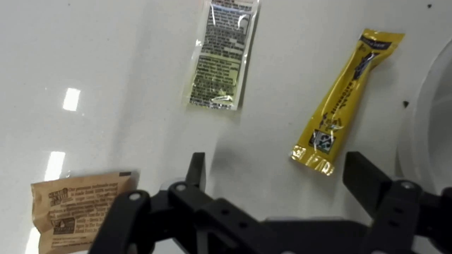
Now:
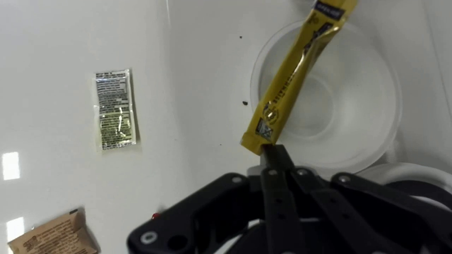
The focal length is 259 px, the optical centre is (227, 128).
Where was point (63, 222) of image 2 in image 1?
[107, 183]
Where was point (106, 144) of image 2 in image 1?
[196, 97]
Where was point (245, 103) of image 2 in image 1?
[406, 104]
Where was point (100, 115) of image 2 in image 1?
[201, 54]
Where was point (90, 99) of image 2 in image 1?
[194, 29]
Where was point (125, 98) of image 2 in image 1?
[242, 41]
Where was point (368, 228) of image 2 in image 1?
on the gripper
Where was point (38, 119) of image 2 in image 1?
[121, 33]
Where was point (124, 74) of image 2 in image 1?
[250, 9]
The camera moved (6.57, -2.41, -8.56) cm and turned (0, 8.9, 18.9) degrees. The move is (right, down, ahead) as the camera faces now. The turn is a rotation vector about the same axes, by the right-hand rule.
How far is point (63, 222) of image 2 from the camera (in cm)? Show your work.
Same point in image 1: (107, 183)
Lens distortion: small
Corrected for the turn = (107, 183) rotated by (0, -8.9, -18.9) degrees = (82, 233)
Shift in x = 82 - 63 = 19 px
Pixels from centre = 82 - 227 = -145 px
Depth = (focal length * move right - pixels from centre * move ahead) / shift = (259 * 6.57 - (-145) * (-8.56)) / 19 = (1701.63 - 1241.2) / 19 = 460.43 / 19 = 24.2 cm
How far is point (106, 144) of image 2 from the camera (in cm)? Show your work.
Same point in image 1: (196, 97)
Lens distortion: small
Corrected for the turn = (196, 97) rotated by (0, -8.9, -18.9) degrees = (146, 115)
Shift in x = 146 - 106 = 40 px
Pixels from centre = 146 - 227 = -81 px
Depth = (focal length * move right - pixels from centre * move ahead) / shift = (259 * 6.57 - (-81) * (-8.56)) / 40 = (1701.63 - 693.36) / 40 = 1008.27 / 40 = 25.2 cm
